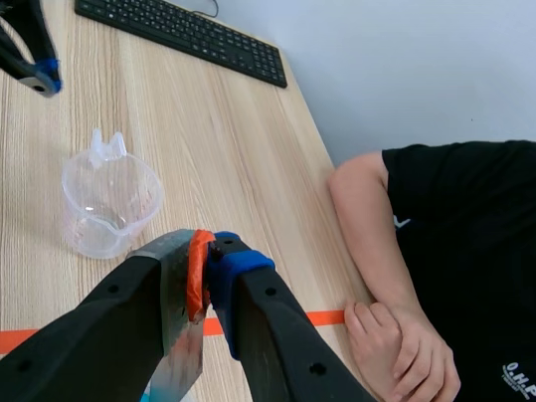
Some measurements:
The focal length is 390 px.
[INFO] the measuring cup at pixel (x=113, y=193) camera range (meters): 0.439
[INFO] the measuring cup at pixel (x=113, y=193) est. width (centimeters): 9.2
